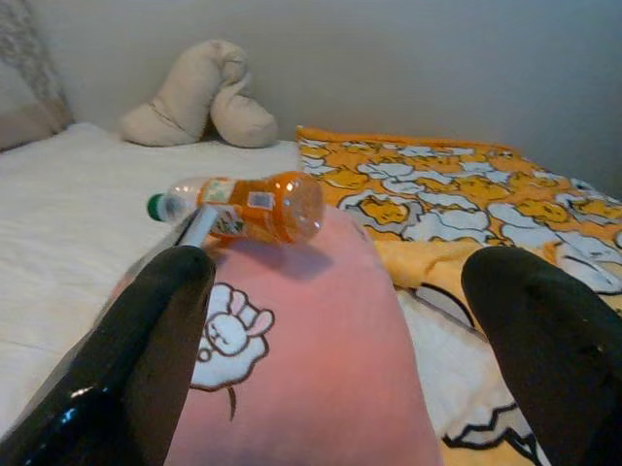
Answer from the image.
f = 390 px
Depth to the point at <491, 382>, please. Use inches.
Answer:
14.6 inches
distance from the point at <69, 320> to the point at <30, 313>? Use inches.
Answer:
2.0 inches
Which is closer to the camera if you compare the point at <199, 202> and the point at <69, 320>?
Answer:
the point at <199, 202>
Where along the depth axis is the point at <509, 448>, counting from the camera? Use inches.
Answer:
11.8 inches
How much extra distance from the camera does the point at <30, 313> have compared with the point at <538, 263>? Use inches.
Answer:
14.3 inches
